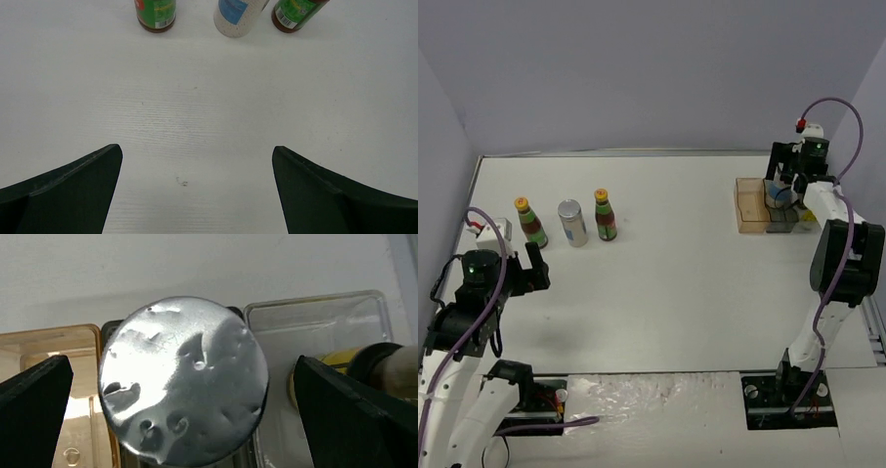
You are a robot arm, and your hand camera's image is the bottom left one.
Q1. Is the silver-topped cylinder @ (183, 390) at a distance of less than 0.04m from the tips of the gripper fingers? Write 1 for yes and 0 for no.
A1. 1

